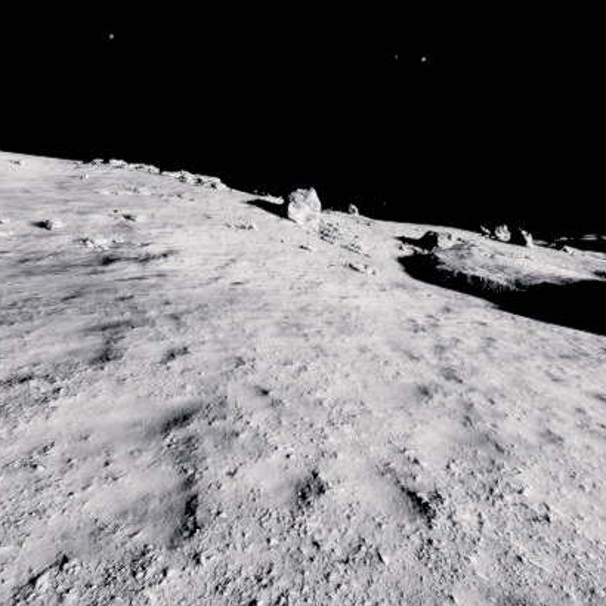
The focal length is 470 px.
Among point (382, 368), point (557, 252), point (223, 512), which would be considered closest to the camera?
point (223, 512)

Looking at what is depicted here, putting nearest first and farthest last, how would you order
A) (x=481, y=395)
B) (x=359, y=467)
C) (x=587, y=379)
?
(x=359, y=467) < (x=481, y=395) < (x=587, y=379)

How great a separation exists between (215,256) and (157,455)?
17869mm

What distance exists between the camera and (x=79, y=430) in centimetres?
533

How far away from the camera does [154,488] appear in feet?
14.8

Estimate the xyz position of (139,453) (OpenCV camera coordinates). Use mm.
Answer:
(-1701, 1532, 5055)

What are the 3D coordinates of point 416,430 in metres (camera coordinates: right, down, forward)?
(1.48, 1.65, 6.48)

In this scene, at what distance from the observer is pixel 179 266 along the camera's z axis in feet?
61.4

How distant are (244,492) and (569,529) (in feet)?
10.0

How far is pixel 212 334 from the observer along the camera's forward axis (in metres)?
9.46

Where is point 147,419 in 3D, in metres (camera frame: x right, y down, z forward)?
(-1.87, 1.36, 5.78)

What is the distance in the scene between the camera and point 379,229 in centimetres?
4864

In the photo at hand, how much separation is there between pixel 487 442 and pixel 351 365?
2.99m

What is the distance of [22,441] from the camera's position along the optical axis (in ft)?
16.4

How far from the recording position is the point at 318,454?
5.42 m

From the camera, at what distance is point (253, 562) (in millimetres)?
3786

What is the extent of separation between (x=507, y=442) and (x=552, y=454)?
53 centimetres

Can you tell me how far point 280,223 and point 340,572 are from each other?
34.0 m

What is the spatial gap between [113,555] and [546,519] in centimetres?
386

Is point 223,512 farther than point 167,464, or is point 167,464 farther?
point 167,464

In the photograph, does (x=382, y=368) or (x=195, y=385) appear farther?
(x=382, y=368)

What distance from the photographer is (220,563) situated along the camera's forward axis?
373 centimetres

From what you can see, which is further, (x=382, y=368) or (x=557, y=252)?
(x=557, y=252)
